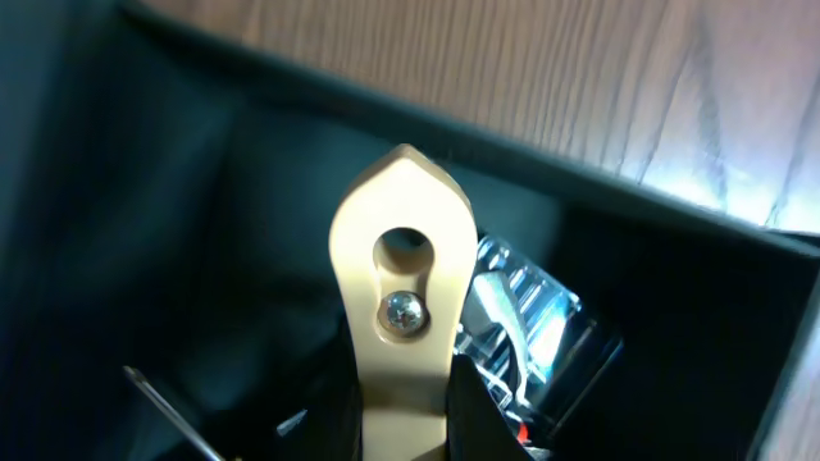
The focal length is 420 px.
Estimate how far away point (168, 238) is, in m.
0.145
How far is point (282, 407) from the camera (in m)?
0.174
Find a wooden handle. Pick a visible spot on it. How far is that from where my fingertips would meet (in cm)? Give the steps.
Where the fingertips would meet: pixel (408, 378), depth ~ 9.5 cm
Wooden handle: pixel (405, 196), depth ~ 7.3 cm
Forward = object depth - fingertip depth = 7.3 - 9.5 = -2.2 cm
Right of the fingertips ~ 0.0 cm
Down from the fingertips ~ -4.0 cm
Straight-line distance = sqrt(forward**2 + right**2 + down**2) = sqrt((-2.2)**2 + 0.0**2 + (-4.0)**2) = 4.6 cm
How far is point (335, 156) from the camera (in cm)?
16.8
